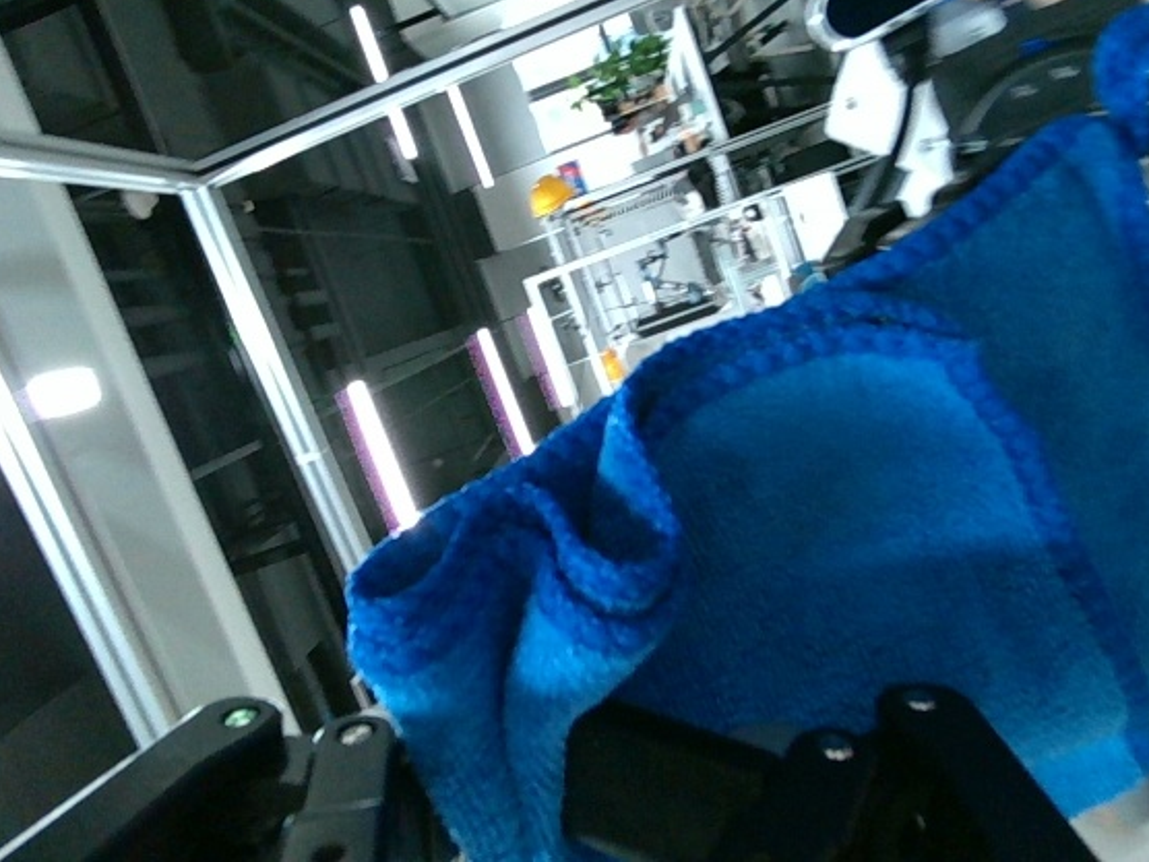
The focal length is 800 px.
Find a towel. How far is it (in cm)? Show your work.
Position in the image: (875, 532)
Edges: (779, 307), (1123, 790)
Apparent size = √((1123 - 779)² + (790 - 307)²) = 593 px
Real size ≈ 10.9 cm
Depth = focal length × real size / apparent size = 800 × 10.9 / 593 = 14.7 cm
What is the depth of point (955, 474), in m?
0.148
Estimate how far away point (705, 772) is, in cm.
10.6
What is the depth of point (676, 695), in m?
0.135
